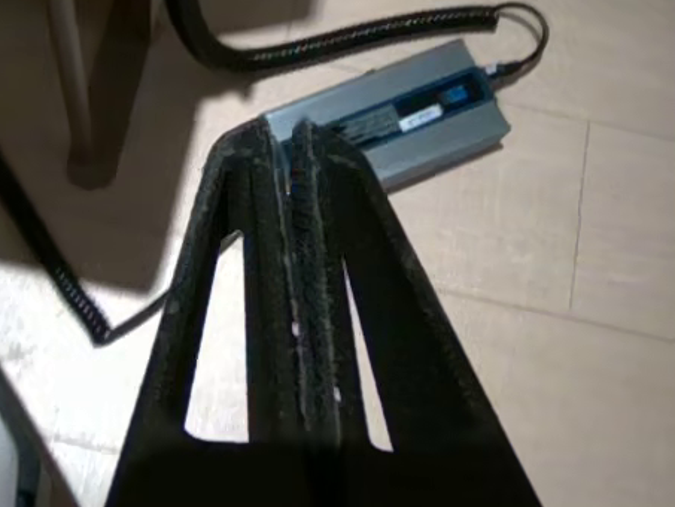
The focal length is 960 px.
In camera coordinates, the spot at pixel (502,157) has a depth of 106.2 centimeters.
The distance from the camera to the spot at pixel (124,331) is 93.2 centimeters.
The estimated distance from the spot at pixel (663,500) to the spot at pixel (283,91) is 56.0 centimeters.
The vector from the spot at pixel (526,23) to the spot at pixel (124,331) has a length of 56.1 centimeters.
